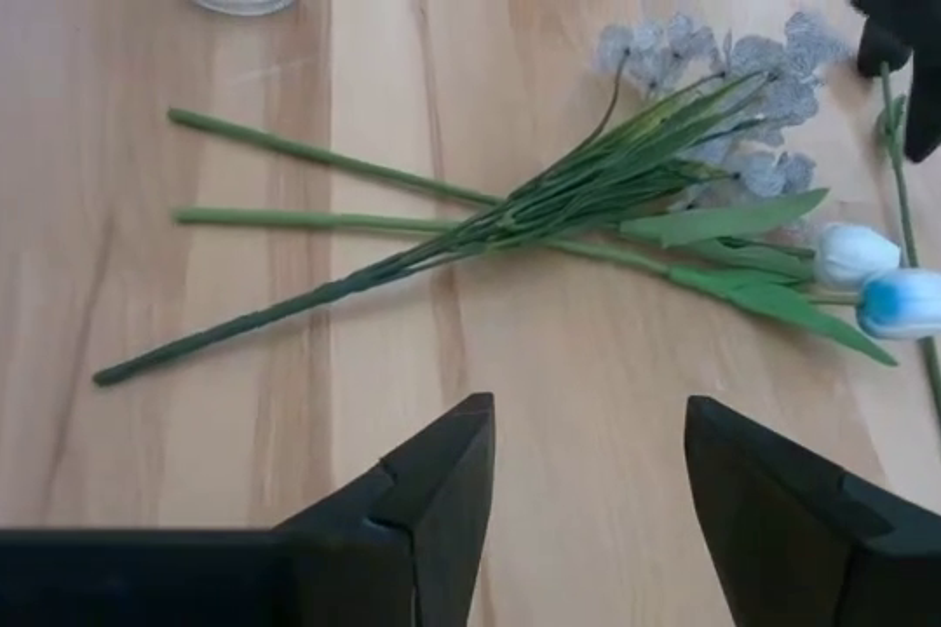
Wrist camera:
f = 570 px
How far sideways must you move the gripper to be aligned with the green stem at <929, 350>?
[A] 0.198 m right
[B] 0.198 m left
[A]
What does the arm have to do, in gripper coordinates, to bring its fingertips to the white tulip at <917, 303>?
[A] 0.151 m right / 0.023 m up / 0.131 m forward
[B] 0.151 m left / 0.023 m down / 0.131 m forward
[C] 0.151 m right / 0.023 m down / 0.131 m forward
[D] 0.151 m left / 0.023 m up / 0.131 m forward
[C]
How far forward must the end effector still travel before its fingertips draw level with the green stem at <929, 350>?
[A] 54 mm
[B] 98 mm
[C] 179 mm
[C]
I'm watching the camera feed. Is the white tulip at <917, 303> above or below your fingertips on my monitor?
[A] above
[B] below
[A]
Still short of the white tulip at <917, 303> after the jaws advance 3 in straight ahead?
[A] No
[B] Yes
[B]
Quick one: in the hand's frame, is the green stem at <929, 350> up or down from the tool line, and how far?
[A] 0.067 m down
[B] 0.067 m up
[A]
